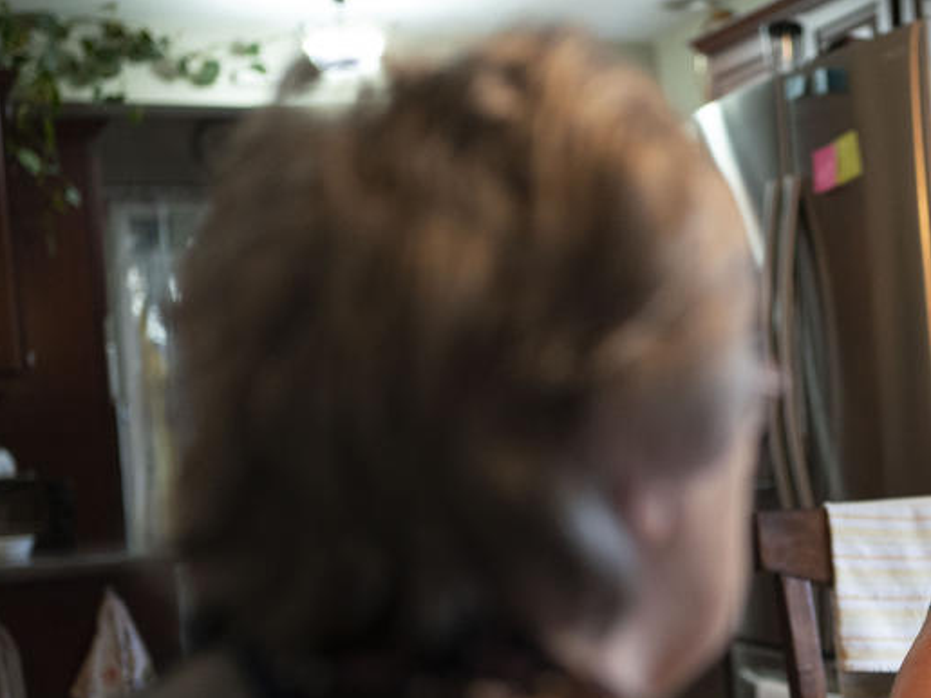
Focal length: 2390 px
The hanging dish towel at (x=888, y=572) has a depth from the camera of 2.43 m.
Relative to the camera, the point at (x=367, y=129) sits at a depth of 1.06 m.
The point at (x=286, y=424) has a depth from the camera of 1.03 m.
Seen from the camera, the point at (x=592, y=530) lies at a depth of 1.04 m.
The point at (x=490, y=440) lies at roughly 1.02 m from the camera.
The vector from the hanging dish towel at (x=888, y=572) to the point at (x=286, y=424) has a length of 1.44 m.
